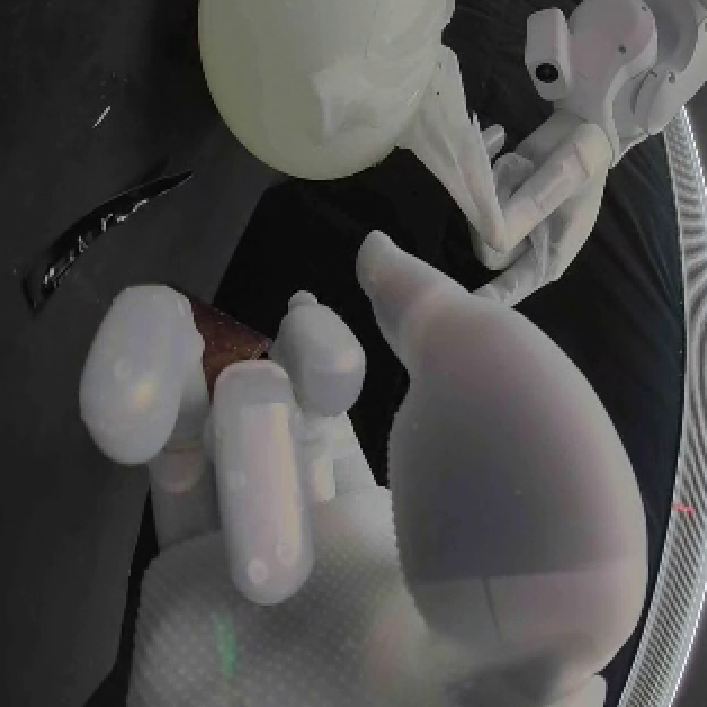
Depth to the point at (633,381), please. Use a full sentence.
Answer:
The point at (633,381) has a depth from the camera of 33.3 inches.
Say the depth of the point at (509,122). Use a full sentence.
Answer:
The point at (509,122) lies at roughly 32.7 inches from the camera.
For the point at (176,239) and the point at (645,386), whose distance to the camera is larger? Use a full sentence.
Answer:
Of the point at (176,239) and the point at (645,386), the camera is farther from the point at (645,386).
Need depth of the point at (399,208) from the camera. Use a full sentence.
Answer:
The point at (399,208) has a depth from the camera of 28.0 inches.
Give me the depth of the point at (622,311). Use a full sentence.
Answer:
The point at (622,311) lies at roughly 34.0 inches from the camera.
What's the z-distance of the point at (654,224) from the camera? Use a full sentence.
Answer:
The z-distance from the camera to the point at (654,224) is 38.8 inches.
